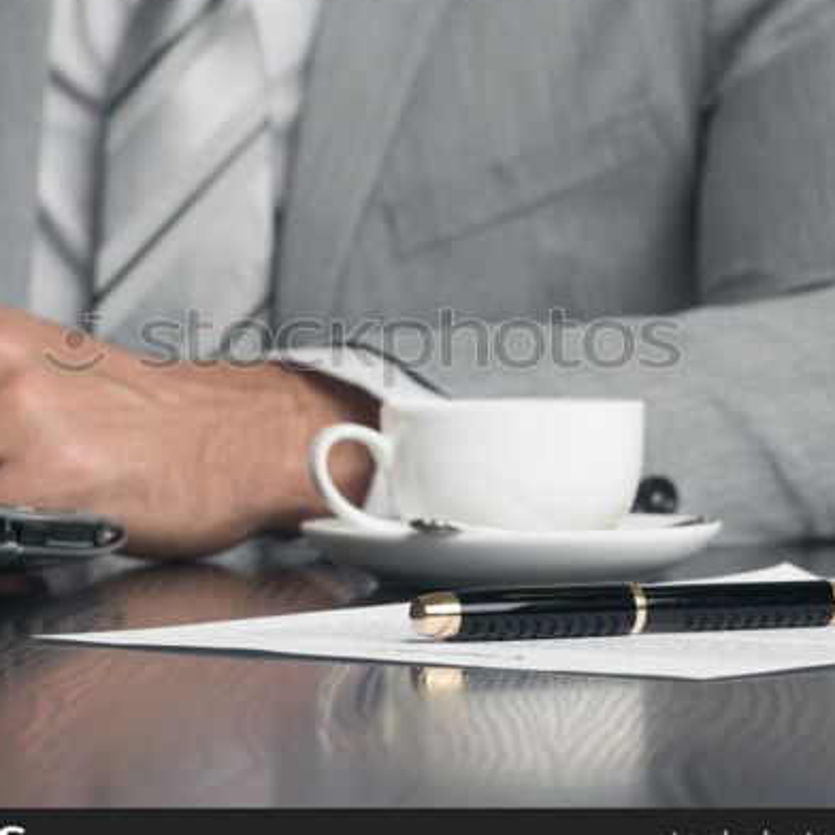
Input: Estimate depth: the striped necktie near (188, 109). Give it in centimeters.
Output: 117.6 centimeters
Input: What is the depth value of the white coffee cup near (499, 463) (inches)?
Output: 31.9 inches
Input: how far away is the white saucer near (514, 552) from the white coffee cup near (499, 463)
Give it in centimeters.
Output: 4.3 centimeters
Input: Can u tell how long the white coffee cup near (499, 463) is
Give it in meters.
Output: 0.097 meters
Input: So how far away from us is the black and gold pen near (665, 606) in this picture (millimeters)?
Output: 666 millimeters
